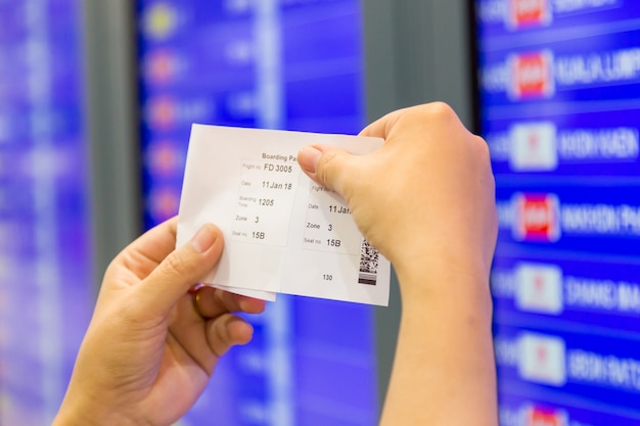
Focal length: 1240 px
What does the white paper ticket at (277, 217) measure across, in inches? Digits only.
5.1

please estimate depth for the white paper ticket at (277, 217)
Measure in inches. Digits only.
32.7

